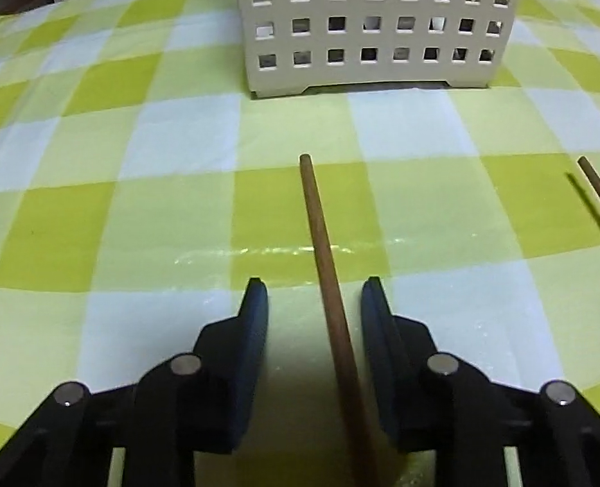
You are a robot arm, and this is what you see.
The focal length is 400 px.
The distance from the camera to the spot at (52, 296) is 138 mm.
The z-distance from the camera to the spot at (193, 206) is 161 mm.
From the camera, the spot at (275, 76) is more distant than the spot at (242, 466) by 79 mm.
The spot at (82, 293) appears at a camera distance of 139 mm.
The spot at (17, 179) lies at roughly 175 mm from the camera.
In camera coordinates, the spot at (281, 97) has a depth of 199 mm.
